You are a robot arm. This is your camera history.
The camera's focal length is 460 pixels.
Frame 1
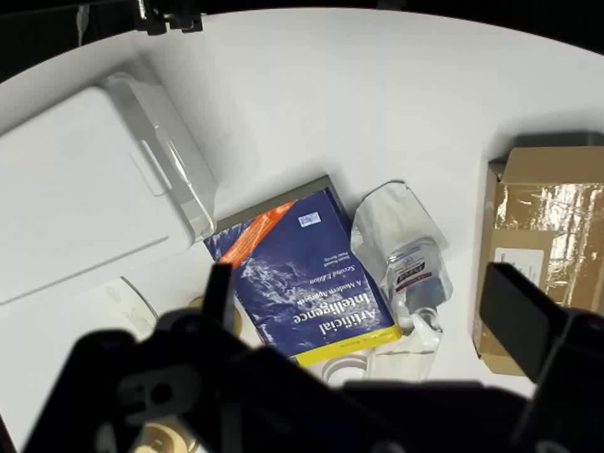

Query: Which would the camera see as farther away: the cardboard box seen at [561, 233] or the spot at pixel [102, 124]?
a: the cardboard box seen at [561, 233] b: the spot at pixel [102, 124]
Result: a
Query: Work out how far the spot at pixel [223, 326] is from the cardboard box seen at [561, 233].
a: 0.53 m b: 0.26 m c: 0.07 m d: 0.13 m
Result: a
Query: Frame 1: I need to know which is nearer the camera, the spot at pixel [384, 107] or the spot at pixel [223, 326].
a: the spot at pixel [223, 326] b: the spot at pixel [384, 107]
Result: a
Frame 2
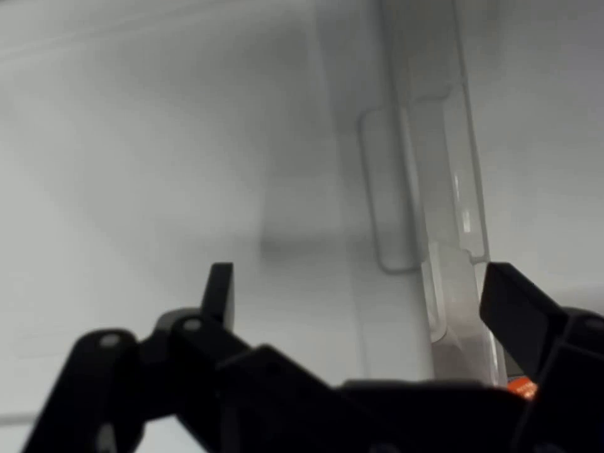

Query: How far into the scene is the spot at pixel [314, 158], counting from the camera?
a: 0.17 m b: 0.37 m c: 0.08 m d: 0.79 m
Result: a
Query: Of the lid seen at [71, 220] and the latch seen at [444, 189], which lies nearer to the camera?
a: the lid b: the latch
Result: a
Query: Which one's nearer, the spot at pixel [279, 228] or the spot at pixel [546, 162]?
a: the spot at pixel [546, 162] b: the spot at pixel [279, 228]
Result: b
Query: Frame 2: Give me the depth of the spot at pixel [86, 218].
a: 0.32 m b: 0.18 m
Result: b
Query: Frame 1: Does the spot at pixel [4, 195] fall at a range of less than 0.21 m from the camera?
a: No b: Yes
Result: a
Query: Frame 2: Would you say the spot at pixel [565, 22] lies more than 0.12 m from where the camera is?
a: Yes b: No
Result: a
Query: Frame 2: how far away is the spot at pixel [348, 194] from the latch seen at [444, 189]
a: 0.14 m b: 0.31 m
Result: a
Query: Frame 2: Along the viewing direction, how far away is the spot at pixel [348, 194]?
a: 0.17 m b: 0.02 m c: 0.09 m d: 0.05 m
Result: a
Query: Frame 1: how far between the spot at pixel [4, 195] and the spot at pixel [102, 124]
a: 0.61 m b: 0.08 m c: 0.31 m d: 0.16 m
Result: d
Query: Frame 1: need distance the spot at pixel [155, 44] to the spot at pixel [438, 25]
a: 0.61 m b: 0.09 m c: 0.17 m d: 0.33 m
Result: d
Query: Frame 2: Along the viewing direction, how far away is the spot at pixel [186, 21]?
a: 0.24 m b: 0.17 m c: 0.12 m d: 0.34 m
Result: b
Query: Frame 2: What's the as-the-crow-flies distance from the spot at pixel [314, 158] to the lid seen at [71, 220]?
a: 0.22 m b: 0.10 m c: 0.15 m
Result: b
